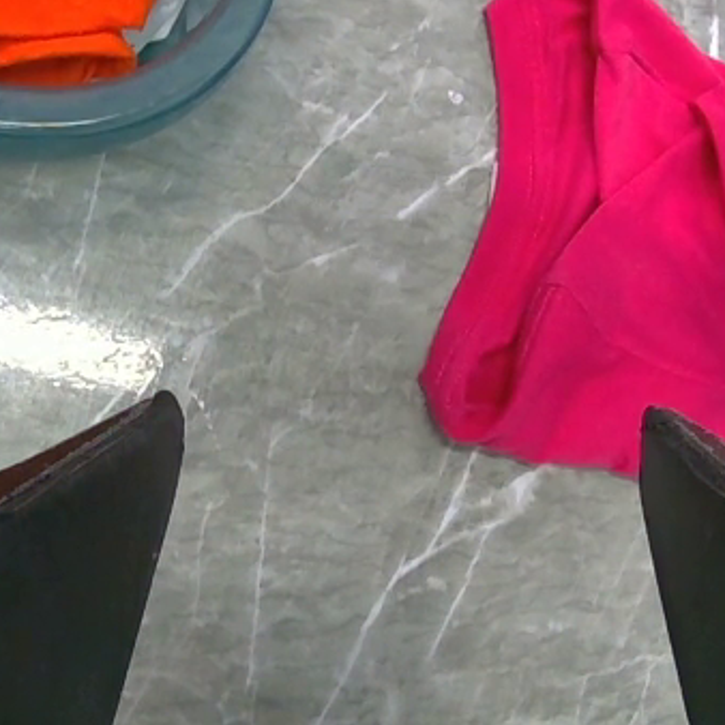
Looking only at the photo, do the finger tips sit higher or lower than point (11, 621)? higher
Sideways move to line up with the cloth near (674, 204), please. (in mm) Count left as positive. -118
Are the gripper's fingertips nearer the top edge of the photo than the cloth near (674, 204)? no
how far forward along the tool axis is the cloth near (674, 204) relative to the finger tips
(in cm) 22.8
